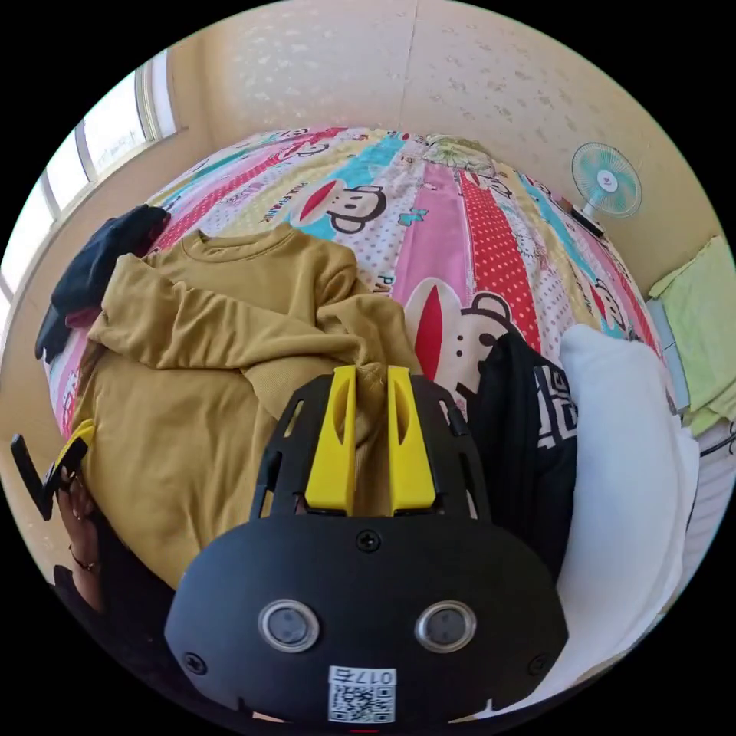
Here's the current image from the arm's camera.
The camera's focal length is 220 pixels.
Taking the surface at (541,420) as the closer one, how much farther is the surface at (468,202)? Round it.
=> Approximately 10in.
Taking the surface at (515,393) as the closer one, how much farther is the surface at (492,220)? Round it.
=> Approximately 8in.
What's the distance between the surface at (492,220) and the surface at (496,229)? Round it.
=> Roughly 2in in a straight line.
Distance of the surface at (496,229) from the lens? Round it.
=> It's roughly 14in from the lens.
